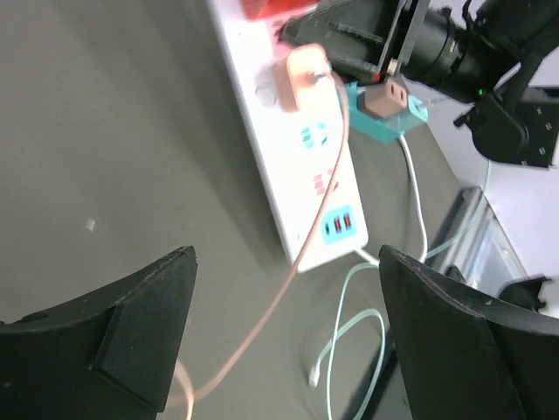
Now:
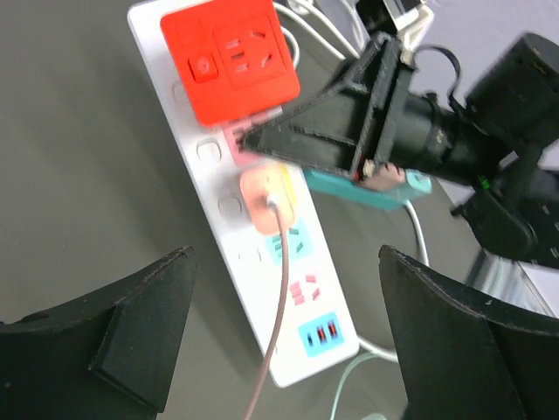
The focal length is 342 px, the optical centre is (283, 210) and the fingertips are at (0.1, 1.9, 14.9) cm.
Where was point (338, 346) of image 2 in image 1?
[351, 237]
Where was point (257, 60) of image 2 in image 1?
out of view
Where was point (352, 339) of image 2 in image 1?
[362, 232]
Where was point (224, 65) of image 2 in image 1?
out of view
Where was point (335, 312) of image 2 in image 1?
[351, 206]
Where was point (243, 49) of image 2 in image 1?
out of view
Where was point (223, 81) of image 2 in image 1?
out of view
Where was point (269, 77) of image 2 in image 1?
out of view
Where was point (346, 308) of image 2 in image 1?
[359, 202]
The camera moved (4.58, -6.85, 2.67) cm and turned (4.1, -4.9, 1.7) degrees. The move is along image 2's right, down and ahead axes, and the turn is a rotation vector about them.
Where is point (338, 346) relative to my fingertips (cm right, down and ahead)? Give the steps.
Match in image 1: (351, 237)
Lens distortion: small
Without the rotation = (351, 237) rotated by (-4.1, 4.9, -1.7) degrees = (384, 260)
Shift in y = 260 − 346 = -86 px
Pixels from centre = 260 − 210 = 50 px
Depth = (focal length × move down − pixels from centre × move ahead) ÷ shift = (342 × (-6.85) − 50 × 2.67) ÷ (-86) = (-2342.7 − 133.5) ÷ (-86) = -2476.2 ÷ (-86) = 28.8 cm
Right of the camera = (x − centre x) × depth ÷ focal length = (338 − 283) × 28.8 ÷ 342 = 4.6 cm
Down from the camera = (y − centre y) × depth ÷ focal length = (346 − 210) × 28.8 ÷ 342 = 11.5 cm
Offset = (right, down, depth) − fingertips = (4.6, 11.5, 28.8) − (0.1, 1.9, 14.9) = (4.5, 9.6, 13.9) cm
Would the fingertips close on that exact spot? no
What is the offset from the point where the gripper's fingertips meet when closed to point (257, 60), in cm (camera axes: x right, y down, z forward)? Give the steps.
Match in image 1: out of view, so can't triangulate
Depth ≈ 17.7 cm
Right of the camera = (x − centre x) × depth ÷ focal length = (257 − 283) × 17.7 ÷ 342 = -1.3 cm
Down from the camera = (y − centre y) × depth ÷ focal length = (60 − 210) × 17.7 ÷ 342 = -7.8 cm
Offset = (right, down, depth) − fingertips = (-1.3, -7.8, 17.7) − (0.1, 1.9, 14.9) = (-1.4, -9.7, 2.8) cm
Would the fingertips close on that exact spot? no
